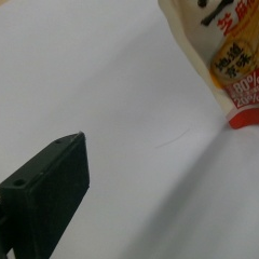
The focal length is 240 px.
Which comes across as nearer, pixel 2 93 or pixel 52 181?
pixel 52 181

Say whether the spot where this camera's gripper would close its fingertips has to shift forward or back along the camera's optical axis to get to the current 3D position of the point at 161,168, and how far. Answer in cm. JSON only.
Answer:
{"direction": "forward", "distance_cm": 5.5}

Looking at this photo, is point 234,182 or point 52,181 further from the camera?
point 234,182

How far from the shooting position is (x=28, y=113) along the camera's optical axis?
0.226 metres

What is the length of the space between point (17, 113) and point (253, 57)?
7.91 inches

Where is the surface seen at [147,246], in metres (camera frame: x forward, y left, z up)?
(0.141, -0.011, -0.071)

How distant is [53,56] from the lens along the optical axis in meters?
0.264

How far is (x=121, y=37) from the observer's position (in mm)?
259

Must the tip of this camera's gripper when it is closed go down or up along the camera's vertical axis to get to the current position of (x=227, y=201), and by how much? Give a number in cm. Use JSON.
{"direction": "down", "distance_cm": 3.8}

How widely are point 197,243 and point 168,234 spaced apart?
0.017 metres

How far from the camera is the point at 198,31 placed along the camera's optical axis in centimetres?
11.2

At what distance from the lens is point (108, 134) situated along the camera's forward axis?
193mm

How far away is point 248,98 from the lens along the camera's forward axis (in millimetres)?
140

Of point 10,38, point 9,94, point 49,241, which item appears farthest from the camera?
point 10,38

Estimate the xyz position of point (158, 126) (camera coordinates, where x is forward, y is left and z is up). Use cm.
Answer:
(18.5, -2.3, 0.2)

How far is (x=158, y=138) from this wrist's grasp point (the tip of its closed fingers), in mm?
69

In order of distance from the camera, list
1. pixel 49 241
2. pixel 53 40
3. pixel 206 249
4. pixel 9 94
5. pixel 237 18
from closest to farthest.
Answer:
pixel 49 241
pixel 237 18
pixel 206 249
pixel 9 94
pixel 53 40

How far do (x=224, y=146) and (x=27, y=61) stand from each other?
8.76 inches

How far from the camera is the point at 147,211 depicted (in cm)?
15.2

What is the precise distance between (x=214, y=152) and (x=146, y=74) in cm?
9.9

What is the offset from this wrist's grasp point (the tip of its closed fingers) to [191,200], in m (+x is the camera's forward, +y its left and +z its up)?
(0.038, -0.014, -0.039)

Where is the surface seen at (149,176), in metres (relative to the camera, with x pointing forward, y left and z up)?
(0.165, -0.014, -0.033)

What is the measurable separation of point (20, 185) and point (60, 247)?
106mm

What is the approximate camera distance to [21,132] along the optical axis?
21.6cm

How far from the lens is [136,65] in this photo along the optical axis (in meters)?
0.229

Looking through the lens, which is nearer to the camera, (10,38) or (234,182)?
(234,182)

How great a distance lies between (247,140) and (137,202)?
0.090 meters
